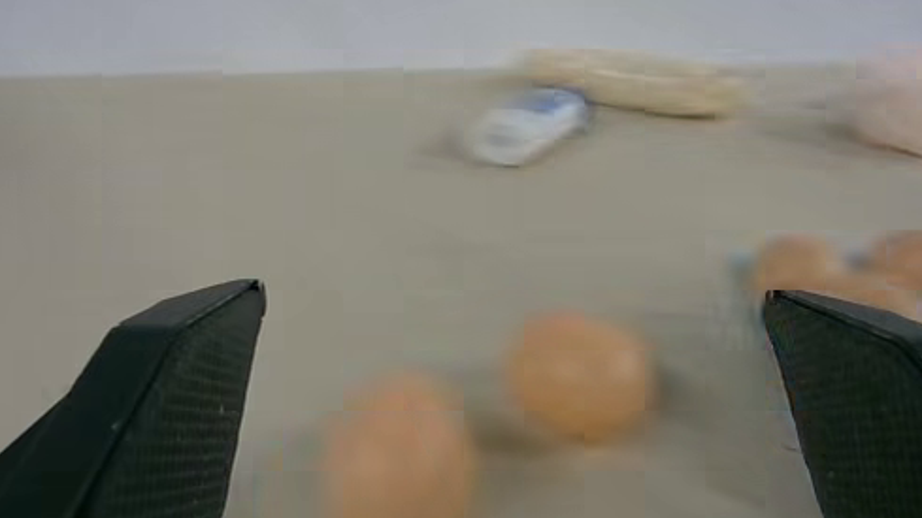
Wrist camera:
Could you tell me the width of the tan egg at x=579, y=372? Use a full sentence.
The tan egg at x=579, y=372 has a width of 4.5 centimetres.

